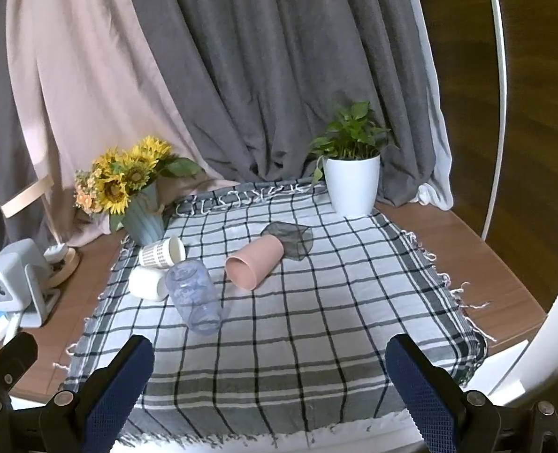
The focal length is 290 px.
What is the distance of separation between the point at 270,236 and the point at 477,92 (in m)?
0.56

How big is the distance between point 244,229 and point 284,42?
47.7 cm

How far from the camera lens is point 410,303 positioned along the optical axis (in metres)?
0.43

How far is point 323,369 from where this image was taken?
36.0 centimetres

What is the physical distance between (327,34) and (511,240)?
61.1 cm

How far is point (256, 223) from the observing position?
0.73m

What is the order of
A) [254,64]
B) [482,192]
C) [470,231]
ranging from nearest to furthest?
[482,192] → [470,231] → [254,64]

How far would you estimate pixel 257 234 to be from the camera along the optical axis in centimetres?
68.7

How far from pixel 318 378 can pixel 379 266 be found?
0.856ft

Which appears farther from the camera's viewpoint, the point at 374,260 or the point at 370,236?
the point at 370,236

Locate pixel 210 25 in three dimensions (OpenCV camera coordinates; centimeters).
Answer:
(-15.8, -49.5, 56.4)

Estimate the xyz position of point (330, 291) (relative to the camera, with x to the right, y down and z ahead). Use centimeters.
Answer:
(9.0, 11.2, 49.2)

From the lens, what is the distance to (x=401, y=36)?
51.6cm

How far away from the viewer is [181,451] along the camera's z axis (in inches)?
16.85

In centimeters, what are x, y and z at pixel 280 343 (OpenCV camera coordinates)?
(0.3, 17.5, 41.0)

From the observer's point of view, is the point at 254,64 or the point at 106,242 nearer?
the point at 254,64

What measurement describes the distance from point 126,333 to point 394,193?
0.70m

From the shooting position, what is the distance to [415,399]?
0.08m

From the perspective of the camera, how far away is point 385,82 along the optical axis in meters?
0.58

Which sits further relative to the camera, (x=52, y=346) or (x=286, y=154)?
(x=286, y=154)

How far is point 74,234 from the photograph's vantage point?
822 millimetres

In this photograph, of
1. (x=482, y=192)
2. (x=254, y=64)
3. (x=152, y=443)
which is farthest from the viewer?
(x=254, y=64)

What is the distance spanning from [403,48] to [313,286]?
22.38 inches
